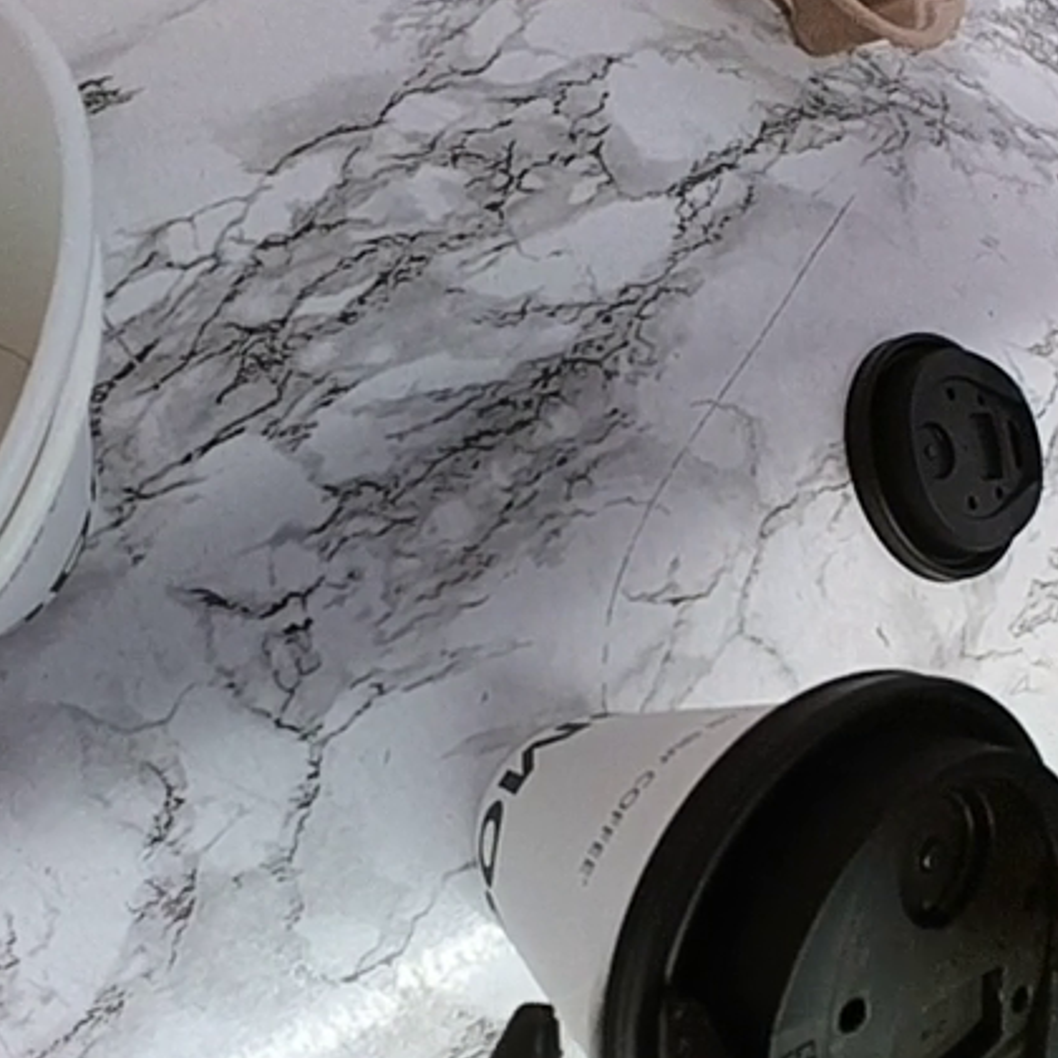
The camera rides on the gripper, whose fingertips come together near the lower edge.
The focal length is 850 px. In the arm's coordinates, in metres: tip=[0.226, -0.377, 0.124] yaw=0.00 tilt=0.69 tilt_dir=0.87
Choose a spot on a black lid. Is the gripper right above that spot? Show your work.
Black lid: pixel (943, 439)
Where the gripper would land: (605, 1032)
Gap right in the image ≈ 0.179 m
Gap up in the image ≈ 0.117 m
Image right, in the arm's axes = (cos(yaw), sin(yaw)) = (cos(0.00), sin(0.00)) = (1.000, 0.000)
Image up, in the arm's axes = (-sin(yaw), cos(yaw)) = (0.000, 1.000)
Move = gap right × image right + gap up × image up = 0.179 × (1.000, 0.000) + 0.117 × (0.000, 1.000) = (0.179, 0.117) m
Goal = tip + move = (0.226, -0.377) + (0.179, 0.117) = (0.405, -0.260) m
Distance to move = √(0.179² + 0.117²) = 0.214 m
Lined up (within 0.02 m)? 0.214 ≥ 0.02, so no
